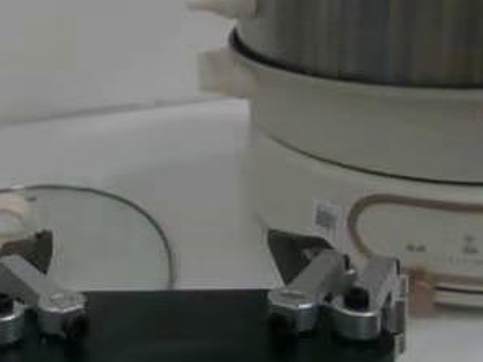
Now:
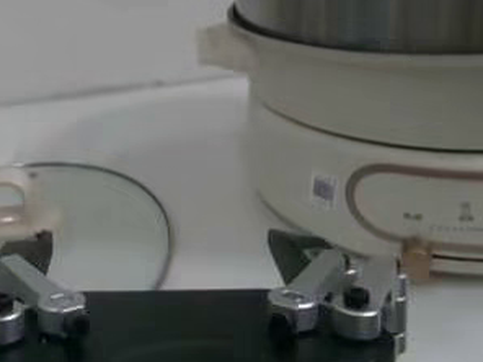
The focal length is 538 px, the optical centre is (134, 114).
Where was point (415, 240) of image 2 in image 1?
[418, 272]
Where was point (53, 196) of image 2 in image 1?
[52, 220]
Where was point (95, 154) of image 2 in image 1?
[94, 176]
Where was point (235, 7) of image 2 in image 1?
[236, 33]
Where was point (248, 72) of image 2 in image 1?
[249, 99]
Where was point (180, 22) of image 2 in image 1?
[179, 42]
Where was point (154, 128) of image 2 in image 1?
[153, 149]
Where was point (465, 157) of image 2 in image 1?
[468, 189]
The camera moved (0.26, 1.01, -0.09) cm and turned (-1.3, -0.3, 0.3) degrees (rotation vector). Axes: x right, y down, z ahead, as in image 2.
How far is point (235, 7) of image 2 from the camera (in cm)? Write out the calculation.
Match in image 1: (236, 33)
Lens distortion: small
With the camera's turn undone = (236, 33) rotated by (1.3, 0.3, -0.3) degrees = (239, 20)
Shift in y = 20 - 7 = 13 px
Pixels from centre = 20 - 114 = -94 px
Depth = (focal length × move down - pixels from centre × move ahead) / shift = (538 × 1.01 - (-94) × (-0.09)) / 13 = (543.38 - 8.46) / 13 = 534.92 / 13 = 41.1 cm
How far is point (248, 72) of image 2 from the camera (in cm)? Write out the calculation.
Match in image 1: (249, 99)
Lens distortion: small
With the camera's turn undone = (249, 99) rotated by (1.3, 0.3, -0.3) degrees = (252, 86)
Shift in y = 86 - 72 = 14 px
Pixels from centre = 86 - 114 = -28 px
Depth = (focal length × move down - pixels from centre × move ahead) / shift = (538 × 1.01 - (-28) × (-0.09)) / 14 = (543.38 - 2.52) / 14 = 540.86 / 14 = 38.6 cm
